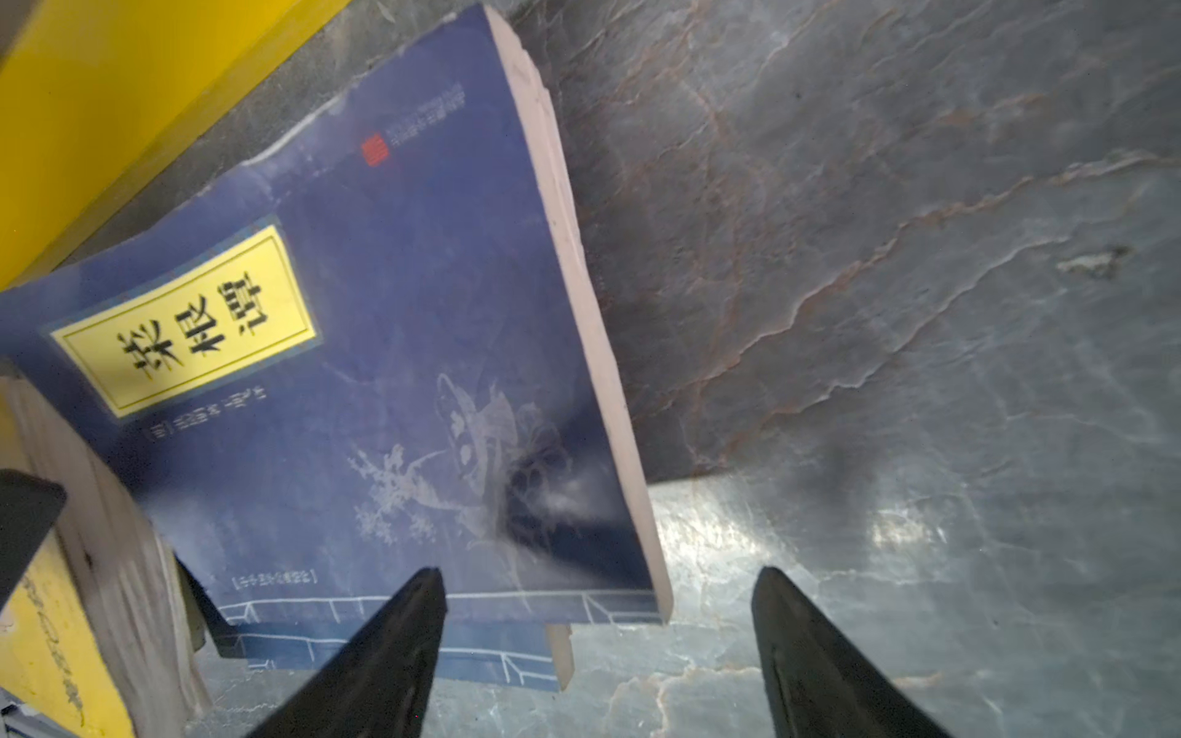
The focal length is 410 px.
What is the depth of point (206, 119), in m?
0.195
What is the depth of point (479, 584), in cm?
11.4
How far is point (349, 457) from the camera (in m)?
0.123
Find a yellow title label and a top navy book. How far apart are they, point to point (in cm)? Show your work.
Yellow title label: at (211, 324), depth ≈ 12.6 cm
Top navy book: at (322, 362), depth ≈ 11.8 cm
Gap in the image plane ≈ 4.0 cm
Depth gap = 12.6 − 11.8 = 0.8 cm
Total distance = √(gap in the image plane² + depth gap²) = √(4.0² + 0.8²) = 4.1 cm
